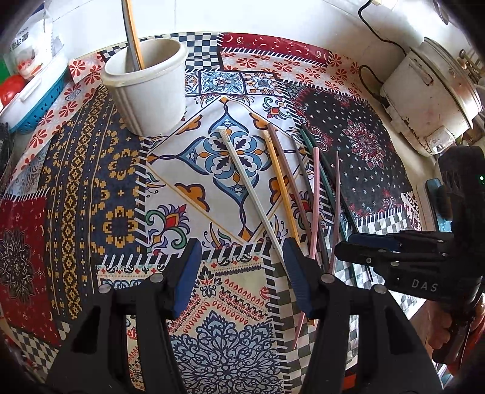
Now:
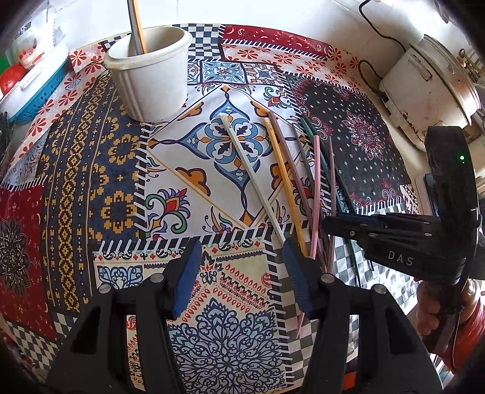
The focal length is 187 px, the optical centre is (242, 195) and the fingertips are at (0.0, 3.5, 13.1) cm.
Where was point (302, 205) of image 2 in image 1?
[301, 220]
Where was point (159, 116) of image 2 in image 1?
[157, 130]
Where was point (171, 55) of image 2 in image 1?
[167, 71]
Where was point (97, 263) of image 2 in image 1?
[100, 276]
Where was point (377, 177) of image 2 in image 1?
[378, 187]
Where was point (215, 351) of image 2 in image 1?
[215, 360]
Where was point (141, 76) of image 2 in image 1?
[137, 93]
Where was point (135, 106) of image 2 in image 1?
[133, 120]
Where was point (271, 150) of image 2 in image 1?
[270, 164]
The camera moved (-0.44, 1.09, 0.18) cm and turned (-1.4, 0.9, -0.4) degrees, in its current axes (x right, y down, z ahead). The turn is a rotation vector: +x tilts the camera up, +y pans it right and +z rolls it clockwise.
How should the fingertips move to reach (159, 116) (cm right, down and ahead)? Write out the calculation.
In image 1: (157, 130)
Lens distortion: too large to triangulate
Depth by eye ≈ 18.5 cm
Right of the camera ≈ -9.6 cm
Down from the camera ≈ -9.1 cm
Offset = (right, down, depth) − fingertips = (-9.6, -9.1, 18.5) − (0.0, 3.5, 13.1) = (-9.6, -12.6, 5.4) cm
Between the fingers? no
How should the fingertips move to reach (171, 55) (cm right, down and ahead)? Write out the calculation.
In image 1: (167, 71)
Lens distortion: too large to triangulate
Depth by eye ≈ 12.1 cm
Right of the camera ≈ -6.3 cm
Down from the camera ≈ -12.2 cm
Offset = (right, down, depth) − fingertips = (-6.3, -12.2, 12.1) − (0.0, 3.5, 13.1) = (-6.3, -15.7, -1.0) cm
Between the fingers? no
